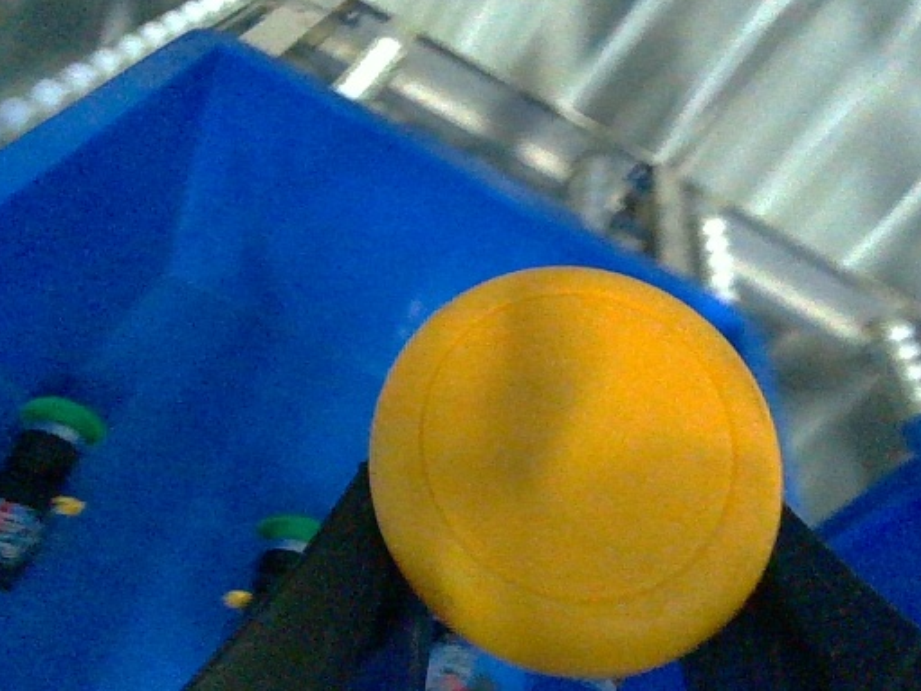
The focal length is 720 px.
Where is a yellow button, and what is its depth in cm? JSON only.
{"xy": [579, 437], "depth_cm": 6.8}
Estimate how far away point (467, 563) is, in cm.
6.5
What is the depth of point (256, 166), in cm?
40.3
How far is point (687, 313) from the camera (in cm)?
7.5
